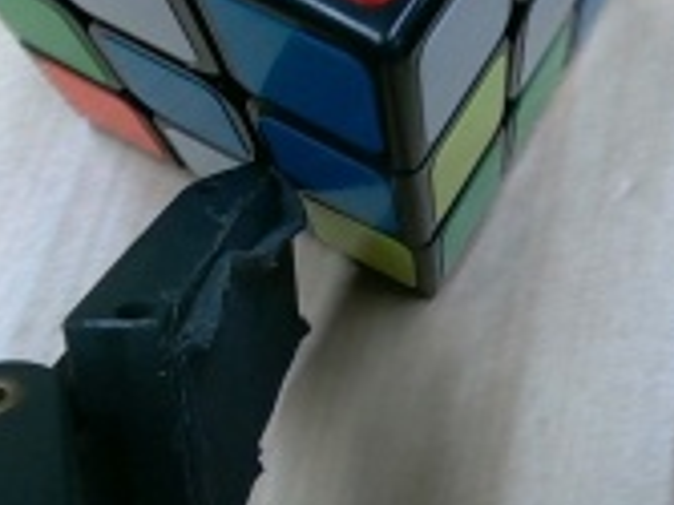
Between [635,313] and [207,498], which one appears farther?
[635,313]

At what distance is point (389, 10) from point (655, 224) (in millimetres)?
67

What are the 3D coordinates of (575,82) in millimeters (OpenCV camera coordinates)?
(33, -24, 120)

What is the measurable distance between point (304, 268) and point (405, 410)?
2.3 cm

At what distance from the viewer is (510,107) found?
0.090m

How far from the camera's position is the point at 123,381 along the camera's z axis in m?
0.068

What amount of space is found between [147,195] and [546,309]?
0.055 meters

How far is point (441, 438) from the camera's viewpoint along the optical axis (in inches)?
4.19

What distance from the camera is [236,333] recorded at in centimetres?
7.7

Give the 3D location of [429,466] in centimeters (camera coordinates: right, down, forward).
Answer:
(1.1, 2.6, 10.5)

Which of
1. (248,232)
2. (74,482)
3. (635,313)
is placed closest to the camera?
(74,482)

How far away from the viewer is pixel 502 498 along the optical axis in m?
0.103

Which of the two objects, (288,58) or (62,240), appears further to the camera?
(62,240)

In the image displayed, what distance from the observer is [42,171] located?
0.417 ft

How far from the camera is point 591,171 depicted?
0.377ft

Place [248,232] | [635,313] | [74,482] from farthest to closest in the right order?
[635,313], [248,232], [74,482]

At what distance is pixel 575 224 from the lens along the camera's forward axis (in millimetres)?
113

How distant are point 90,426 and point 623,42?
3.51 inches

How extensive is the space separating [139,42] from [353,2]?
29mm

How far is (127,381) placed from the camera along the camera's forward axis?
0.068 m

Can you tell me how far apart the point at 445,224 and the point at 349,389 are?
0.030m

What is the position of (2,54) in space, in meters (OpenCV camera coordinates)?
(-0.047, -0.028, 0.135)

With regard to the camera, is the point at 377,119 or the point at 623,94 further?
the point at 623,94
